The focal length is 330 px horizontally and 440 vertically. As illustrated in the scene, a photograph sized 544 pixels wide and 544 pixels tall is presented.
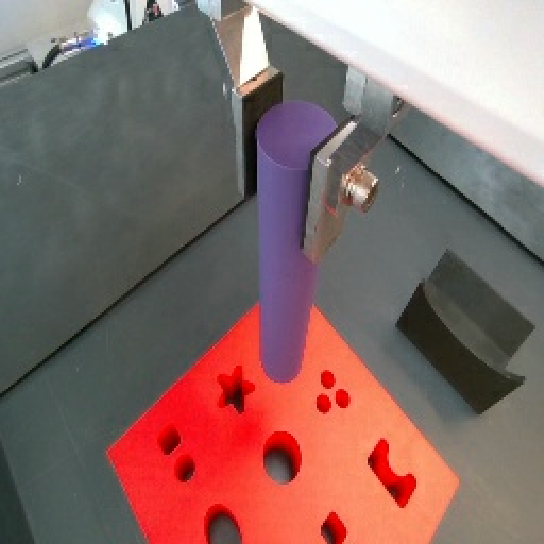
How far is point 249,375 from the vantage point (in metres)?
0.333

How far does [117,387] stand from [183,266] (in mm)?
141

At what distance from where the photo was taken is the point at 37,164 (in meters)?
0.356

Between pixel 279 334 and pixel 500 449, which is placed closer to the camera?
pixel 279 334

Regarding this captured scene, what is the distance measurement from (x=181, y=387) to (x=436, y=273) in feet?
1.141

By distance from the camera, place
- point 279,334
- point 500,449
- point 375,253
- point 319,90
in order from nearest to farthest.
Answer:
1. point 279,334
2. point 500,449
3. point 375,253
4. point 319,90

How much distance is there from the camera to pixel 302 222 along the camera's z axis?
0.150m

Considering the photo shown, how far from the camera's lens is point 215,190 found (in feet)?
1.554

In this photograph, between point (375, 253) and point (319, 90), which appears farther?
point (319, 90)

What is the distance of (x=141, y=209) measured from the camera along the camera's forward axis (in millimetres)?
420

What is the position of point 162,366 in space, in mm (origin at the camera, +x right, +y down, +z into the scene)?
(-119, 80, 384)

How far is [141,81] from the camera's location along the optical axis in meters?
0.403

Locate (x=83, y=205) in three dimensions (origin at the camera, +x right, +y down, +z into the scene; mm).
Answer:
(-211, -60, 384)

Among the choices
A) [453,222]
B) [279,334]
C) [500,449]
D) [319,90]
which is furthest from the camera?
[319,90]

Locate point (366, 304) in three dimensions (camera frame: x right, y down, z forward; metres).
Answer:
(0.132, 0.030, 0.436)

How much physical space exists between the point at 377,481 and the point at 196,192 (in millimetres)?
338

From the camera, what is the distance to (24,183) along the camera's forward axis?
1.152 feet

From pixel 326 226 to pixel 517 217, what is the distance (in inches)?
19.38

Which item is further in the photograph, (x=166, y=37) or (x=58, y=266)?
(x=166, y=37)

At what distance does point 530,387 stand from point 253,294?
0.346 meters

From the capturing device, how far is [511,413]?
1.248 feet

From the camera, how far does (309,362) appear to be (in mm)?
342

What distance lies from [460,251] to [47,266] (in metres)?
0.543
